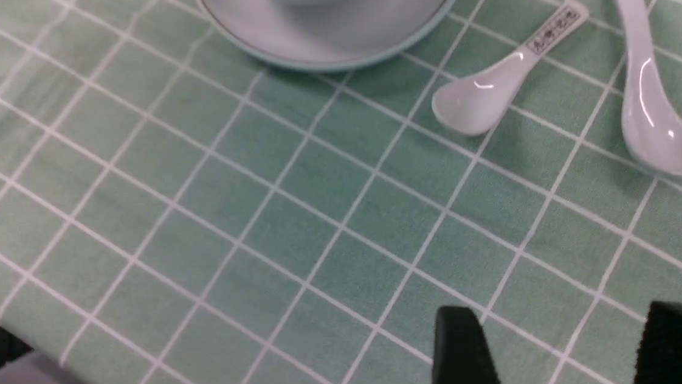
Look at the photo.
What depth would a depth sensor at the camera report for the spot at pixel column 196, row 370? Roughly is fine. approx. 31 cm
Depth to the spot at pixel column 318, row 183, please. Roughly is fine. approx. 34 cm
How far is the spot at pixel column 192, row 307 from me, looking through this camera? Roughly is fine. approx. 32 cm
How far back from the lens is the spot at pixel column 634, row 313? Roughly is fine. approx. 30 cm
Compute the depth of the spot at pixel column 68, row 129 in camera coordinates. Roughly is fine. approx. 36 cm
